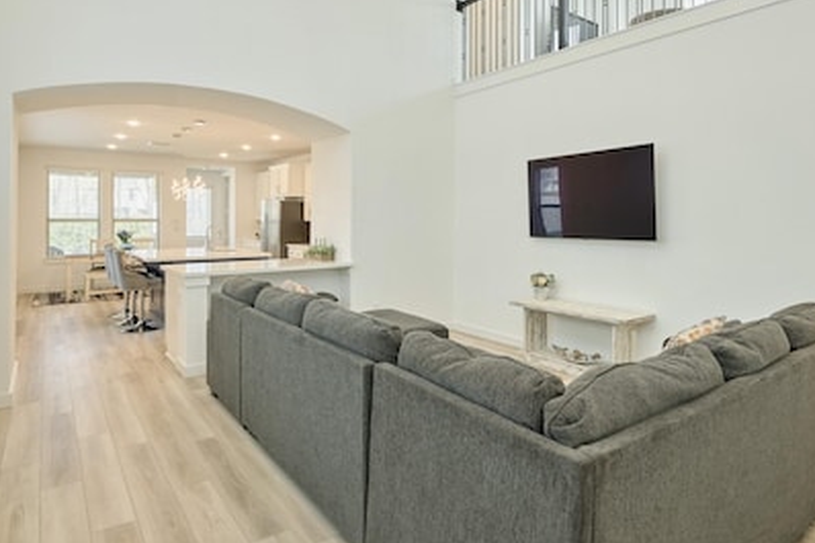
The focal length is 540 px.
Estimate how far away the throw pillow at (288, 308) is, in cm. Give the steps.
Edge pixels: (258, 294), (304, 311)
Actual size ≈ 27.0 cm
Size in pixels = sqrt((304 - 258)^2 + (311 - 294)^2) = 49 px
Distance = focal length * actual size / size in pixels = 540 * 27.0 / 49 = 297.6 cm
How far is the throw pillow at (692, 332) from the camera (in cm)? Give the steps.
Edge pixels: (661, 347), (729, 318)
Actual size ≈ 36.7 cm
Size in pixels = sqrt((729 - 661)^2 + (347 - 318)^2) = 74 px
Distance = focal length * actual size / size in pixels = 540 * 36.7 / 74 = 267.8 cm
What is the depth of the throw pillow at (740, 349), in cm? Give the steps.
Edge pixels: (716, 360), (784, 329)
Actual size ≈ 28.5 cm
Size in pixels = sqrt((784 - 716)^2 + (360 - 329)^2) = 75 px
Distance = focal length * actual size / size in pixels = 540 * 28.5 / 75 = 205.2 cm
